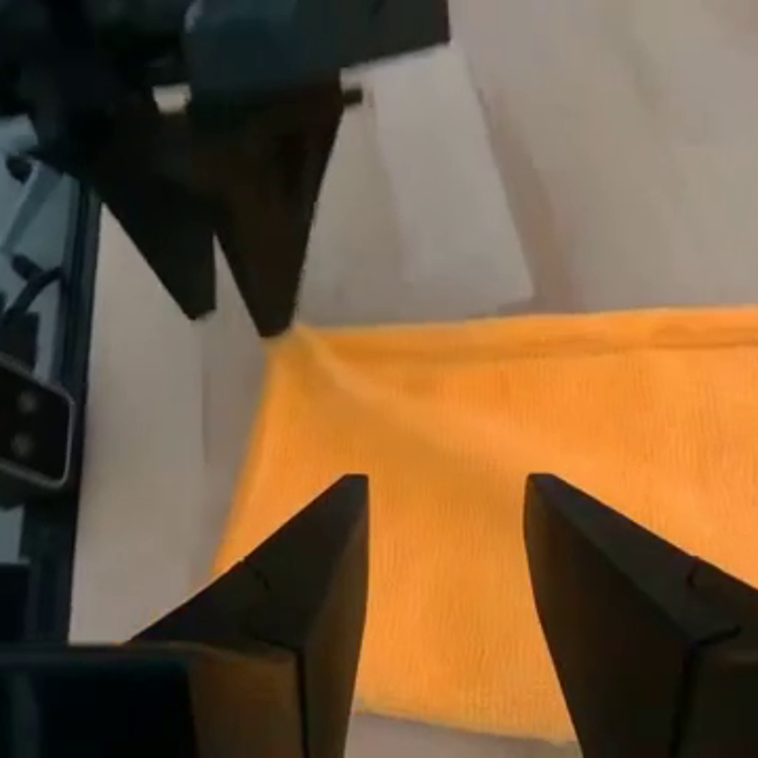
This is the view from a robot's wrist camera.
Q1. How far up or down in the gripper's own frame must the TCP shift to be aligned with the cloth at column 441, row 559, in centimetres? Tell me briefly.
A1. Move 7.3 cm down.

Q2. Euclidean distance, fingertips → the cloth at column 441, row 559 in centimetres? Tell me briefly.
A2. Roughly 11.3 cm.

